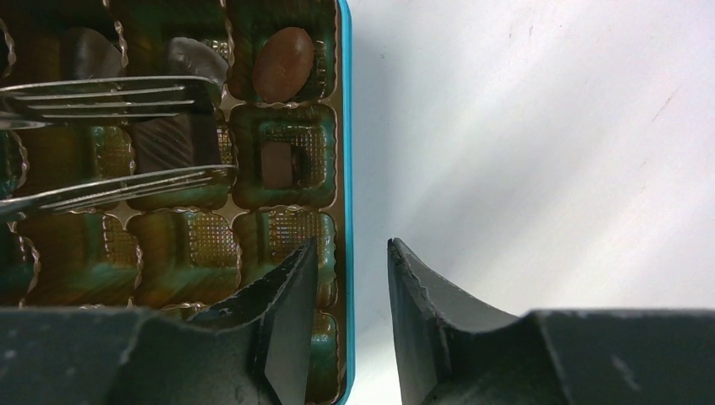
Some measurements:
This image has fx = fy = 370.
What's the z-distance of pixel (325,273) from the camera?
Its depth is about 169 mm.
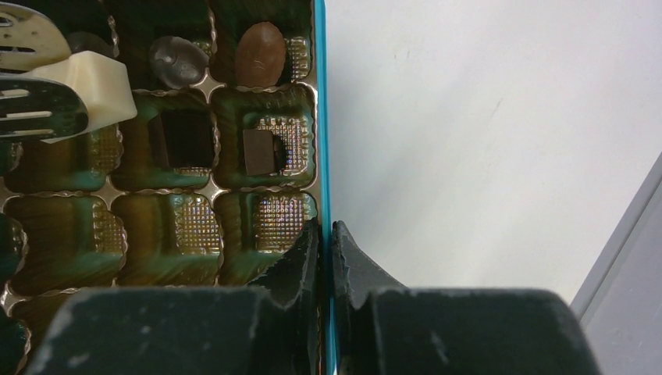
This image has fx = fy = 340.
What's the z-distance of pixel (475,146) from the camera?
Its depth is about 261 mm.
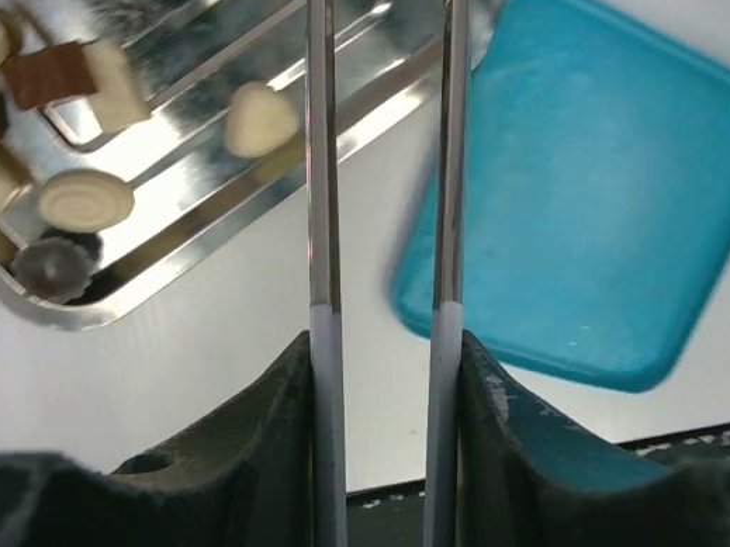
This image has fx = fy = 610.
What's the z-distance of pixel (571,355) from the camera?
Its depth is about 347 mm.
